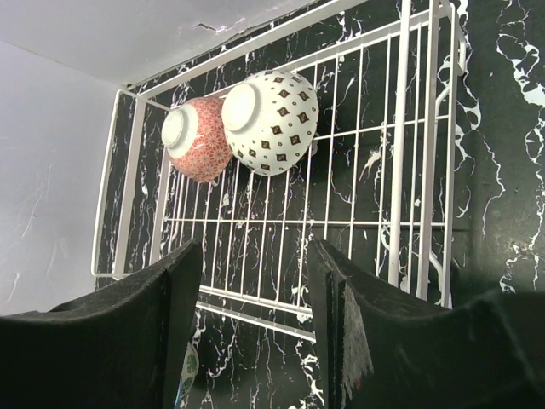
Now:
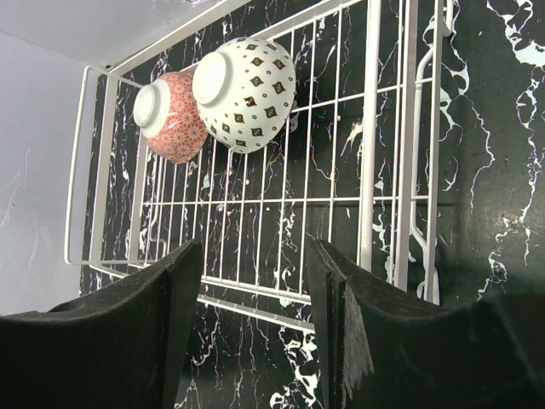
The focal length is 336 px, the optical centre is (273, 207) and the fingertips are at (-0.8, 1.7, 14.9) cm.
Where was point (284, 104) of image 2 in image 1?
[308, 132]
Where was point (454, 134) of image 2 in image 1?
[467, 165]
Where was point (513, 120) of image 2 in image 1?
[522, 155]
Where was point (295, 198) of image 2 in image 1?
[314, 219]
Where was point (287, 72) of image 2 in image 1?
[311, 103]
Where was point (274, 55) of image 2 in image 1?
[299, 88]
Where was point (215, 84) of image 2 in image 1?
[245, 114]
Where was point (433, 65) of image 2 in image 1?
[449, 102]
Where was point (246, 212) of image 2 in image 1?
[266, 231]
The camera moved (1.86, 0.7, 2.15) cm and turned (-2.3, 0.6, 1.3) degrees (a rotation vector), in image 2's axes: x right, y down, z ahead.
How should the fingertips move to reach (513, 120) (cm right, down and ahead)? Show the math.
Same point in image 1: (522, 155)
Lens distortion: small
Corrected for the turn = (522, 155) rotated by (2.3, -0.6, -1.3) degrees = (517, 136)
Parallax in y = 136 − 120 = 16 px
Pixels from centre = 136 − 207 = -71 px
Depth = (focal length × move down − pixels from centre × move ahead) ÷ parallax = (336 × 0.7 − (-71) × 2.15) ÷ 16 = (235.2 − (-152.65)) ÷ 16 = 387.85 ÷ 16 = 24.2 cm
Right of the camera ≈ 17.6 cm
Down from the camera ≈ -6.4 cm
From the fingertips = (right, down, depth) − fingertips = (17.6, -6.4, 24.2) − (-0.8, 1.7, 14.9) = (18.4, -8.1, 9.3) cm
Is that point where the fingertips would close? no
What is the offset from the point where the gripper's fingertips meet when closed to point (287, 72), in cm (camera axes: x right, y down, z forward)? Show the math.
Same point in image 1: (311, 103)
Lens distortion: small
Corrected for the turn = (311, 103) rotated by (2.3, -0.6, -1.3) degrees = (305, 87)
Parallax in x = 305 − 287 = 18 px
Pixels from centre = 305 − 273 = 32 px
Depth = (focal length × move right − pixels from centre × move ahead) ÷ parallax = (336 × 1.86 − 32 × 2.15) ÷ 18 = (624.96 − 68.8) ÷ 18 = 556.16 ÷ 18 = 30.9 cm
Right of the camera = (x − centre x) × depth ÷ focal length = (287 − 273) × 30.9 ÷ 336 = 1.3 cm
Down from the camera = (y − centre y) × depth ÷ focal length = (72 − 207) × 30.9 ÷ 336 = -12.4 cm
From the fingertips = (right, down, depth) − fingertips = (1.3, -12.4, 30.9) − (-0.8, 1.7, 14.9) = (2.1, -14.1, 16.0) cm
Is that point where the fingertips would close? no
